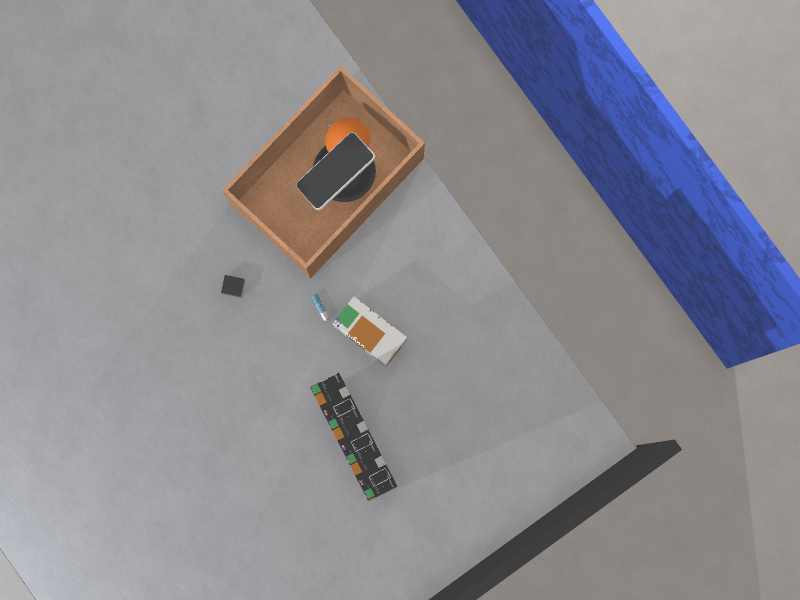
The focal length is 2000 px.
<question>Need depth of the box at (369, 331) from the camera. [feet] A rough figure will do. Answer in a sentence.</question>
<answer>The distance between the lens and the box at (369, 331) is 12 ft.</answer>
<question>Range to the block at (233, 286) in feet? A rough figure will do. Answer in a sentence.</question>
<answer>From the lens, the block at (233, 286) is about 12 ft away.</answer>
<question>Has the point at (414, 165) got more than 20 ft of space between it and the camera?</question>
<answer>no</answer>
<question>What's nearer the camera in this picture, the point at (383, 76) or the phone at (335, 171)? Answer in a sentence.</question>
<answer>In the depth comparison of the point at (383, 76) and the phone at (335, 171), the closer one is the phone at (335, 171).</answer>
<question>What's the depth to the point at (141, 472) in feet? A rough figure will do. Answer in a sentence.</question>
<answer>The distance between the lens and the point at (141, 472) is 12 ft.</answer>
